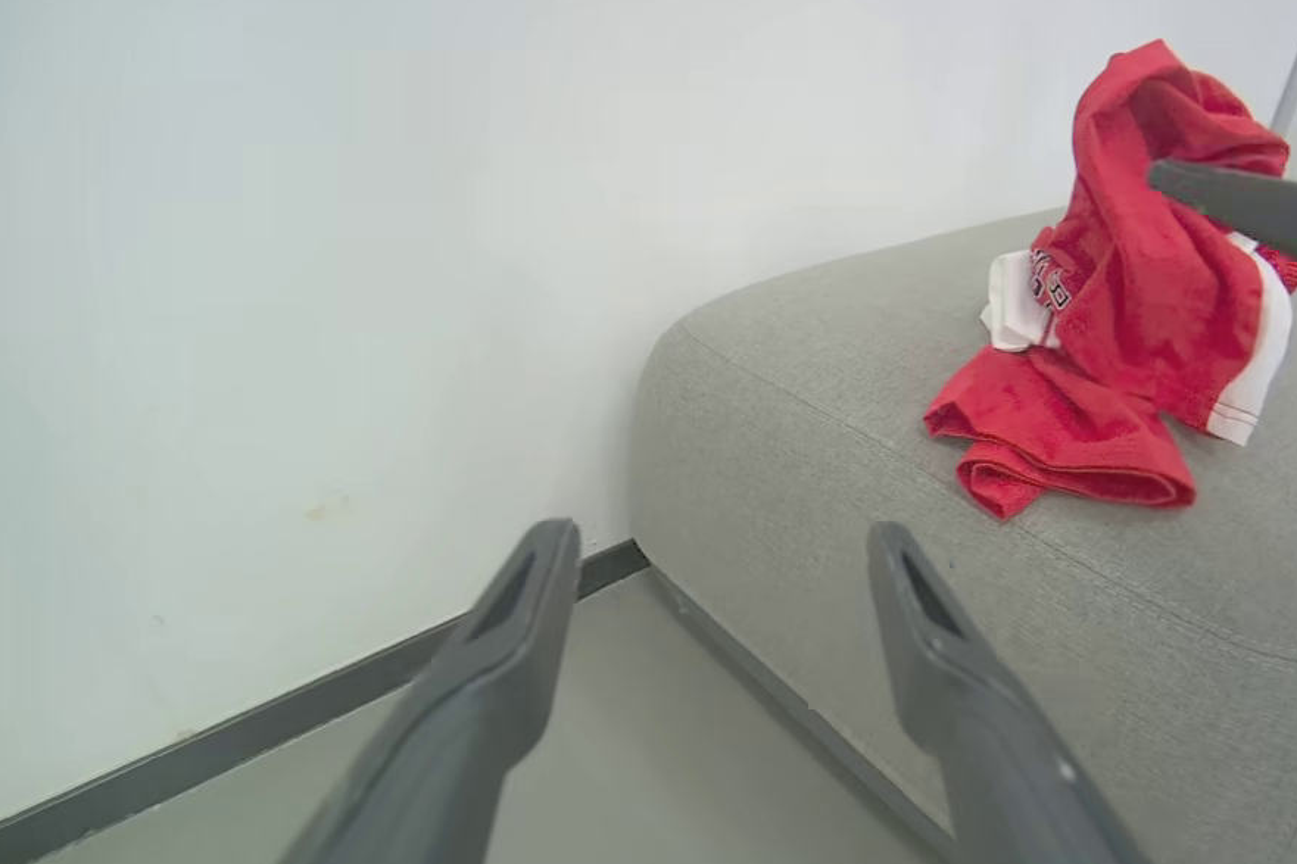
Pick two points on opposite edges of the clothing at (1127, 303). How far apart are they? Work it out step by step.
True span ≈ 16.2 cm
Opposite edges: (1027, 250), (1271, 380)
Span in pixels = √((1271 - 1027)² + (380 - 250)²) = 276 px
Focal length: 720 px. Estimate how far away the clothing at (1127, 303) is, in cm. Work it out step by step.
Distance from the camera = focal length × true span / span in pixels = 720 × 16.2 / 276 = 42.3 cm
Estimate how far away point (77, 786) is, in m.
0.527
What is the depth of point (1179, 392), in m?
0.418
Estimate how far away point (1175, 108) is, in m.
0.368
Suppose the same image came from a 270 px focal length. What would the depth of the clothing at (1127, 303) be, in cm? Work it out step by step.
Distance from the camera = focal length × true span / span in pixels = 270 × 16.2 / 276 = 15.8 cm
